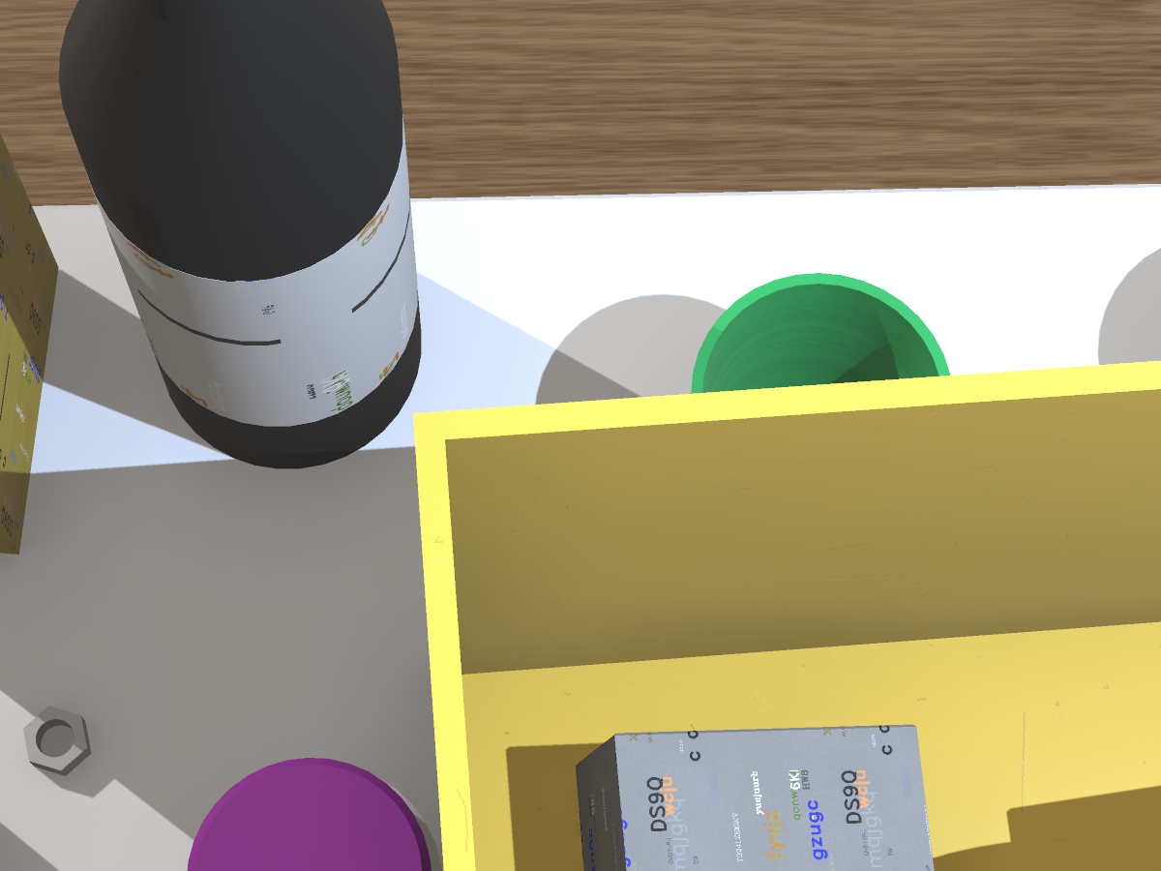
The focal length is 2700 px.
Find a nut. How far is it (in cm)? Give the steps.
Position in the image: (44, 725)
Edges: (31, 763), (82, 718)
Size in pixels = √((82 - 31)² + (763 - 718)²) = 68 px
Actual size ≈ 1.8 cm
Depth = focal length × actual size / size in pixels = 2700 × 1.8 / 68 = 71.5 cm
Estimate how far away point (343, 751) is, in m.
0.748
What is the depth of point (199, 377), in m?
0.709
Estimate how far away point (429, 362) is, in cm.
78.3
